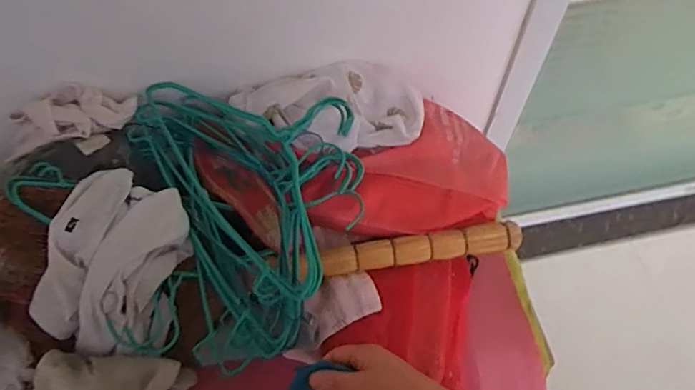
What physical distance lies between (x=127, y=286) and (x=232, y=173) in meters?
0.24

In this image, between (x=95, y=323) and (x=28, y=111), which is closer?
(x=95, y=323)

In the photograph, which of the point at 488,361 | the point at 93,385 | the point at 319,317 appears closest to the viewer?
the point at 93,385

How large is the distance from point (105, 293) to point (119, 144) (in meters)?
0.22

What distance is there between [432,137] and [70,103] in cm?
53.8

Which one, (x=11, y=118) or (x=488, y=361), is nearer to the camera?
(x=11, y=118)

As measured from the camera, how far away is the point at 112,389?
2.091 feet

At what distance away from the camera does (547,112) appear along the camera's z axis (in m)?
1.47

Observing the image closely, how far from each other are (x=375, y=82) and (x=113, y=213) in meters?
0.42

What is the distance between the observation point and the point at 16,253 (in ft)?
2.17

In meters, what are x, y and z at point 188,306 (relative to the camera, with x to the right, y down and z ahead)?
(-0.221, 0.155, 0.721)

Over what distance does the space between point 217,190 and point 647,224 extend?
172.9 cm

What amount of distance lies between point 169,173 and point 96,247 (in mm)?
148

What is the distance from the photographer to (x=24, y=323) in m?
0.70

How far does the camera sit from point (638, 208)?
1905 mm

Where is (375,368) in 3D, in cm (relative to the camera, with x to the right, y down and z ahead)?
(2.7, 16.4, 49.2)

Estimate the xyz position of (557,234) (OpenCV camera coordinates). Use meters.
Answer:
(0.725, 0.137, 1.794)

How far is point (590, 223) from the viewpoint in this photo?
1827mm

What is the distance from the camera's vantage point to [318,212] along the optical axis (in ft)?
2.38

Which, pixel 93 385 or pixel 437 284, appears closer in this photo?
pixel 93 385

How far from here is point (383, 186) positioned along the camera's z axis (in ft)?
2.51

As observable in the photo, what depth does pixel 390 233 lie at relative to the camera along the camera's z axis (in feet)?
2.52

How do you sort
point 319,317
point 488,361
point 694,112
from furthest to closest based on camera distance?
point 694,112 > point 488,361 > point 319,317
